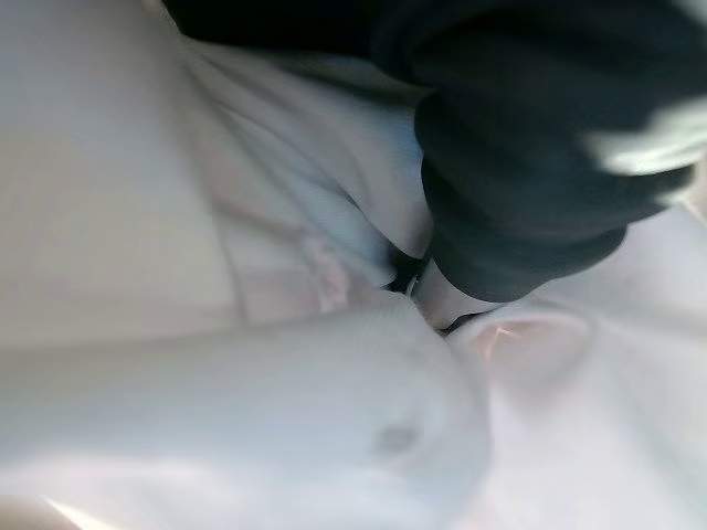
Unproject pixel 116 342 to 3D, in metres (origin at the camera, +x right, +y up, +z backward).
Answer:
(-0.065, -0.016, -0.091)

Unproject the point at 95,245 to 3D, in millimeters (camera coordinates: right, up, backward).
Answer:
(-76, 11, -98)

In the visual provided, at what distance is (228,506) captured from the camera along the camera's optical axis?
0.097 metres

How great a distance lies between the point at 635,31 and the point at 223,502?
135mm

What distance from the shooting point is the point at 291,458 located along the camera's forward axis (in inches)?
3.68

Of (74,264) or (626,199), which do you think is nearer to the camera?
(626,199)

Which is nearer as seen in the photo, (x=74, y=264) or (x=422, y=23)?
(x=422, y=23)

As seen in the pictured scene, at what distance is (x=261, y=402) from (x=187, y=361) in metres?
0.022

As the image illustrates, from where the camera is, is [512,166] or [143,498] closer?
[512,166]

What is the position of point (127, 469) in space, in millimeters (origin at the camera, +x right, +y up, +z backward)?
(-60, -48, -88)

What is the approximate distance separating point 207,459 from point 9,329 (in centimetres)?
6.1

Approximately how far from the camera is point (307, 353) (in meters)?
0.097

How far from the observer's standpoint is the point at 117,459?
0.086 meters

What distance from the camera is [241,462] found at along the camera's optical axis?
0.297 ft

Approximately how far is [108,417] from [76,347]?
0.070 ft

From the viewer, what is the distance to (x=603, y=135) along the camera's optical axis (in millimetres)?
62

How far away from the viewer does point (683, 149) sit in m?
0.063

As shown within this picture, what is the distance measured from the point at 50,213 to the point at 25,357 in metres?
0.039

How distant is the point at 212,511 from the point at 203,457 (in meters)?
0.022

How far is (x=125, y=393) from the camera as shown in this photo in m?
0.085

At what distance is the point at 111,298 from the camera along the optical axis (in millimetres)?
98
